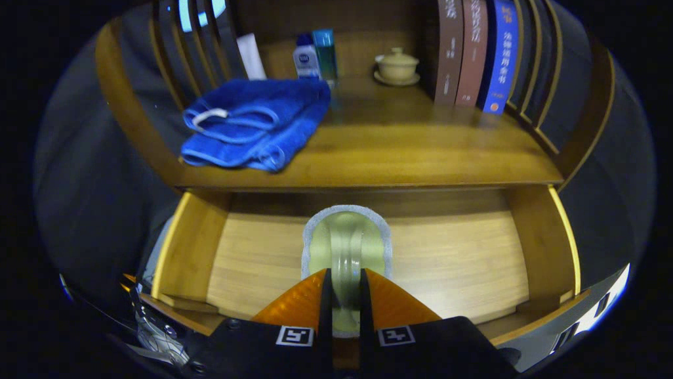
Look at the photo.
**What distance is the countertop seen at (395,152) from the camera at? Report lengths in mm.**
228 millimetres

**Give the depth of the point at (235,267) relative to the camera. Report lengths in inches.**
11.2 inches

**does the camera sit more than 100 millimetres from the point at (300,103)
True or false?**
True

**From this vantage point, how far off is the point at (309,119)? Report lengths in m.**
0.265 metres

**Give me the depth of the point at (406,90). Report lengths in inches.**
13.2 inches

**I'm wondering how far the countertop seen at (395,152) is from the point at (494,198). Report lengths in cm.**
22.1 centimetres

